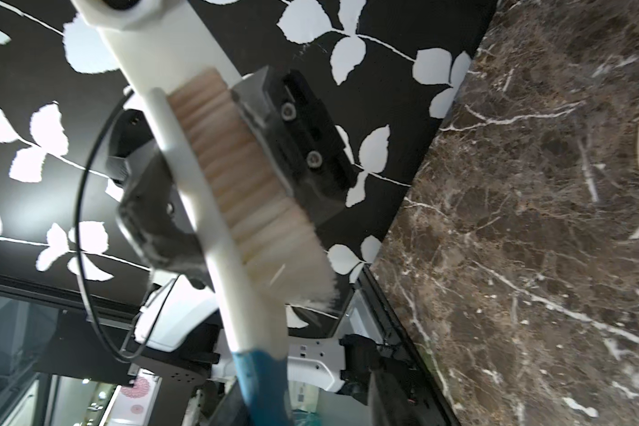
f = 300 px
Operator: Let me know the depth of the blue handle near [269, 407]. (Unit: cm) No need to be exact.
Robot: Along the camera's viewing axis, the blue handle near [269, 407] is 8 cm out.
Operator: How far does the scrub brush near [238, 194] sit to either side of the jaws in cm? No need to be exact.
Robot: Taken left-right from the claw, the scrub brush near [238, 194] is located 2 cm left.
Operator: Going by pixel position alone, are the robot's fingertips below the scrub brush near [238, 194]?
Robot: Yes.
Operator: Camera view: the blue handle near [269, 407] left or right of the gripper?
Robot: Compared with the jaws, the blue handle near [269, 407] is off to the left.
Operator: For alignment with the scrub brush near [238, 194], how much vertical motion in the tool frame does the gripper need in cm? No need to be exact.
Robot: The up/down offset of the scrub brush near [238, 194] from the tool axis, in the tool frame, is 5 cm up.
